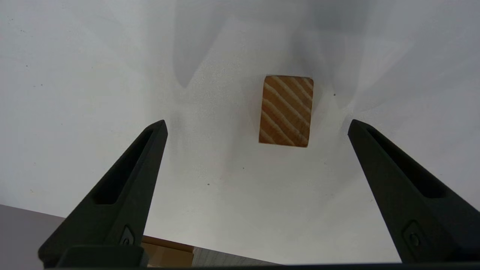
At full length, the block measures close to 4 cm.
